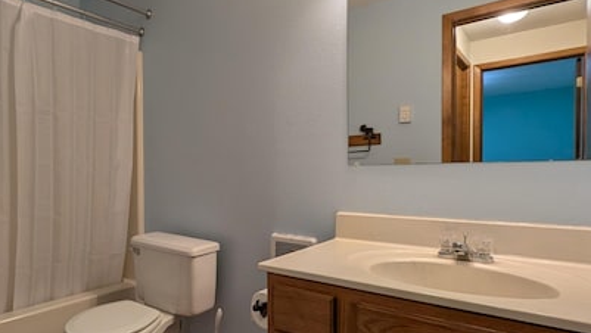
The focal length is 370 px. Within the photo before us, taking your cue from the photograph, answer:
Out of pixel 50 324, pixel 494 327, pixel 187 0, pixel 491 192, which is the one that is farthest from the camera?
pixel 187 0

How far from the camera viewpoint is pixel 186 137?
2.01 m

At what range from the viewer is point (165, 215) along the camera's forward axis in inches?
82.5

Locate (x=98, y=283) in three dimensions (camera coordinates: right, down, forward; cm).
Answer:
(-117, 69, 199)

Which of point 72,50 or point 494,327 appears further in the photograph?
point 72,50

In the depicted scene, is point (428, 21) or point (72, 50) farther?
point (72, 50)

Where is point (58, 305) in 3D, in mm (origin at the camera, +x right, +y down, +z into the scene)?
(-1236, 725, 1712)

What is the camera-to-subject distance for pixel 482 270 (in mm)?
1216

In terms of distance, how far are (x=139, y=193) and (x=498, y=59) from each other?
1907 millimetres

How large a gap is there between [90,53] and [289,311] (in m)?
1.77

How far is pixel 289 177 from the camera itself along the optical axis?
67.2 inches

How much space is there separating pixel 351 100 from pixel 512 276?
802mm

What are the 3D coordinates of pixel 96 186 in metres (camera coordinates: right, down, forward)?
(-1.15, 0.11, 1.96)

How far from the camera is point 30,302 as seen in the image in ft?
5.41

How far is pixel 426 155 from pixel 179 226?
132 centimetres

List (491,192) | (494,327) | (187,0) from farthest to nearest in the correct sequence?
(187,0), (491,192), (494,327)

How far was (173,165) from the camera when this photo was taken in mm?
2068

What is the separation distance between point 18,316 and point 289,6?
1936 mm

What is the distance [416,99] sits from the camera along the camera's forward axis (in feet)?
4.94

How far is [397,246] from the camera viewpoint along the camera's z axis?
56.2 inches

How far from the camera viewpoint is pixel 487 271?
3.96 feet

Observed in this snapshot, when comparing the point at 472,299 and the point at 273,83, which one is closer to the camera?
the point at 472,299

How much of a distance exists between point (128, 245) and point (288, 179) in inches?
47.4
